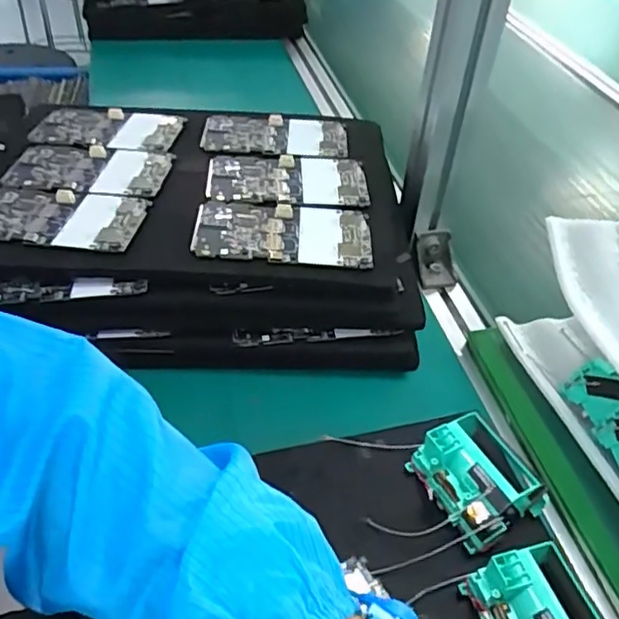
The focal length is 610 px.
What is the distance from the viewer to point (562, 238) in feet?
1.48

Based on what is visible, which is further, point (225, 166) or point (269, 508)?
point (225, 166)

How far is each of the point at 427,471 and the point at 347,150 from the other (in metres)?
0.30

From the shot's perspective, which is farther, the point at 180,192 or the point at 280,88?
the point at 280,88

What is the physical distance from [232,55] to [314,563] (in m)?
0.82

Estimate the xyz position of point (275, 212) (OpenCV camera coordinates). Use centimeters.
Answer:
(-2.6, -7.5, 47.0)

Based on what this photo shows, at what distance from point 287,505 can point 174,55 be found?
783 millimetres

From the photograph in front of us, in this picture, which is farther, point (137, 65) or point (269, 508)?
point (137, 65)

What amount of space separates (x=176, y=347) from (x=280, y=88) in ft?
1.88

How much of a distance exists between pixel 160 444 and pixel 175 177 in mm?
276

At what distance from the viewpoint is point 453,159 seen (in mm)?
544

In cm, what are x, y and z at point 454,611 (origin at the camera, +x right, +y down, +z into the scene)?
(8.3, 17.2, 34.9)

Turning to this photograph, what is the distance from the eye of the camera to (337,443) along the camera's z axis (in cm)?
42.2

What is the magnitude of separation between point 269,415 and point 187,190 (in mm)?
193

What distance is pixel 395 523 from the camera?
37.9 cm

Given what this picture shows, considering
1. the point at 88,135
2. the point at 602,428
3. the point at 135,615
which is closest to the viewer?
the point at 135,615

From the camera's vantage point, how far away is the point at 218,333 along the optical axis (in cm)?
46.1

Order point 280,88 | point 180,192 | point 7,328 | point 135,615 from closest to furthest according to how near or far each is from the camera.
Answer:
point 135,615, point 7,328, point 180,192, point 280,88

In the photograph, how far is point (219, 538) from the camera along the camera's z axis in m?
0.27

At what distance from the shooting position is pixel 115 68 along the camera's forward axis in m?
0.92

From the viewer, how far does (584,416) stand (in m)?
0.45

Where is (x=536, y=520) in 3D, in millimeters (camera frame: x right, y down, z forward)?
(141, 131, 380)

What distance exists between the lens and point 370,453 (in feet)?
1.37
